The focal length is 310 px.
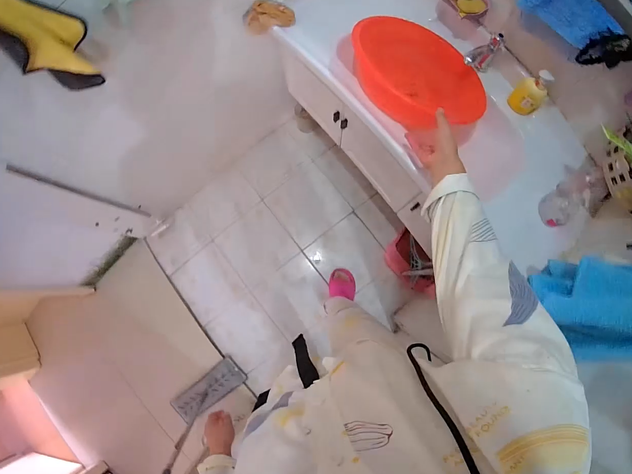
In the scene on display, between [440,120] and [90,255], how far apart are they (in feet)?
5.073

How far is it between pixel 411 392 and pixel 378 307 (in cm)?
112.1

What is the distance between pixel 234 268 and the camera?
1.394 m

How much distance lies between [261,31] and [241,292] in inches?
42.04

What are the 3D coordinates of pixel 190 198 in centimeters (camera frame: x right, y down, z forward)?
(-60.2, -18.9, 141.2)

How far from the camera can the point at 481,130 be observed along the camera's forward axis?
77.2 cm

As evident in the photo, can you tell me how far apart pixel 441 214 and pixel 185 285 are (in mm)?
1301

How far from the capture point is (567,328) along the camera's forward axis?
1.095 feet

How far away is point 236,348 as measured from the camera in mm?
1338

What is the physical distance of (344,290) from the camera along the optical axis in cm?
136.0

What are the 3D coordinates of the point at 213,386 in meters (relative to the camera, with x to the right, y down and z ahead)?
(-0.459, 0.672, 1.243)

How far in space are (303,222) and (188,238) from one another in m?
0.558

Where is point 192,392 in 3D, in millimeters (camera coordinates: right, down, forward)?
(-566, 719, 1241)

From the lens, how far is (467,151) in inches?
31.99

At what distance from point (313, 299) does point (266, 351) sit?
1.036ft

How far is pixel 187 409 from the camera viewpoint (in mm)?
1236

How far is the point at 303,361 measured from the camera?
53.3 cm

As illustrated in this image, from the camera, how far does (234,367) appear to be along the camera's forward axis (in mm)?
1273
